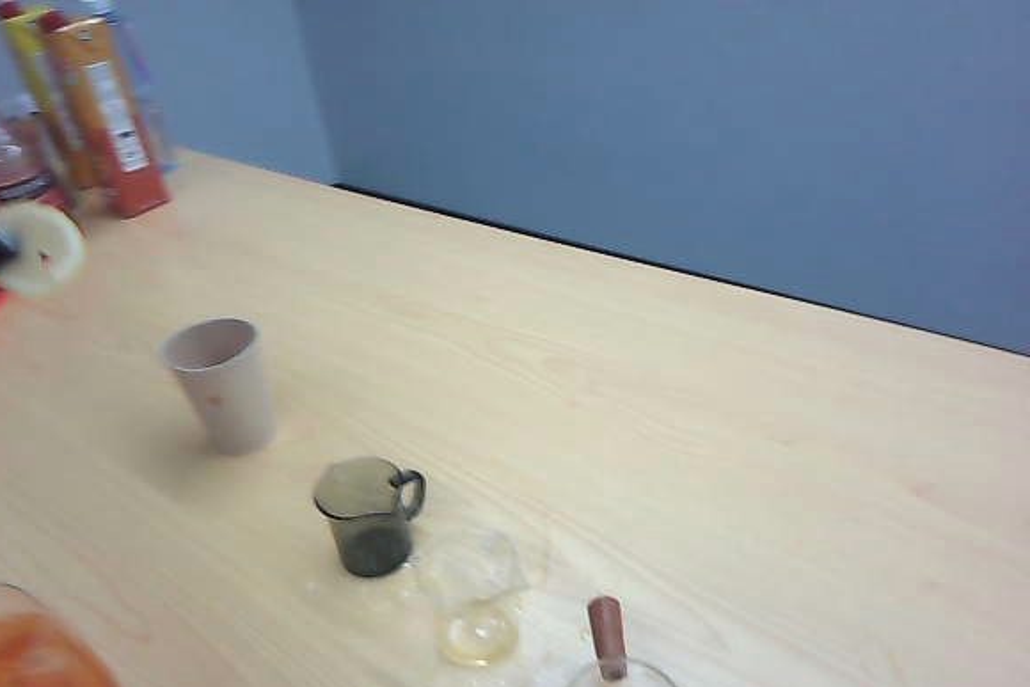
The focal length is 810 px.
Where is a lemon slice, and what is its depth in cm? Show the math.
Pixel: (45, 238)
Edge pixels: (24, 203), (46, 291)
Size in pixels = sqrt((46 - 24)^2 + (291 - 203)^2) = 91 px
True size: about 4.5 cm
Depth = focal length * true size / size in pixels = 810 * 4.5 / 91 = 40.1 cm
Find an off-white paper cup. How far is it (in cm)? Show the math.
Pixel: (210, 355)
Edge pixels: (197, 323), (268, 442)
Size in pixels = sqrt((268 - 197)^2 + (442 - 323)^2) = 139 px
True size: about 11.0 cm
Depth = focal length * true size / size in pixels = 810 * 11.0 / 139 = 64.1 cm
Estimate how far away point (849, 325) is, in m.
0.705
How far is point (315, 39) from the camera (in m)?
2.216
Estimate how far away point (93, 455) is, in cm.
68.1
